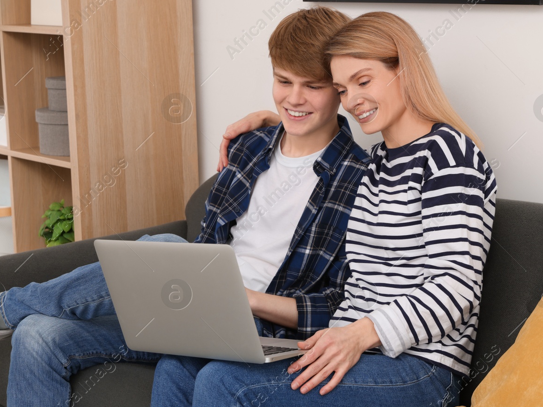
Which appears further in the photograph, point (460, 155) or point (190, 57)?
point (190, 57)

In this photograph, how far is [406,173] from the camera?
55.8 inches

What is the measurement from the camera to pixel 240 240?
1816 mm

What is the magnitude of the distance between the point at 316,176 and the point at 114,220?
861 millimetres

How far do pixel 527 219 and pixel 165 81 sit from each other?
1360 mm

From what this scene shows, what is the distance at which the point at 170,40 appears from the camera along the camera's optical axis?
94.5 inches

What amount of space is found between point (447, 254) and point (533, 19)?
64cm

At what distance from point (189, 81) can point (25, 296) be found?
107 centimetres

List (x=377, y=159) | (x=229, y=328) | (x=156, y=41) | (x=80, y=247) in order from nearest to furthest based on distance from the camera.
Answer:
(x=229, y=328)
(x=377, y=159)
(x=80, y=247)
(x=156, y=41)

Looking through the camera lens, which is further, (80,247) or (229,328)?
(80,247)

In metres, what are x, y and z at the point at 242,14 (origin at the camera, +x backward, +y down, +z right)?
(-2.34, -0.61, -0.09)

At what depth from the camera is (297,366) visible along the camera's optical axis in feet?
4.25

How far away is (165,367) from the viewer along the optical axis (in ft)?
4.66

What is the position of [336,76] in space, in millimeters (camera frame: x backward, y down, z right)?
(-1505, -265, 135)

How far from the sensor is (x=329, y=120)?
5.63 ft

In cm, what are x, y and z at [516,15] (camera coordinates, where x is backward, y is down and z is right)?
(-164, -43, 56)

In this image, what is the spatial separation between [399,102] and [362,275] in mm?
359

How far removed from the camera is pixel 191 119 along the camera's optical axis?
247cm

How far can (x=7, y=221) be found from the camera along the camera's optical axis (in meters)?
2.67

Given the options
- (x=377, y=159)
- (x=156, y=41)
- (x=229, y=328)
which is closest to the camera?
(x=229, y=328)

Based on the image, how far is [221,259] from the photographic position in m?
1.23

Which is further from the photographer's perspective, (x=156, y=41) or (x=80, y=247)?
(x=156, y=41)

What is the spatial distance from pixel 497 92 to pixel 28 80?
167 centimetres
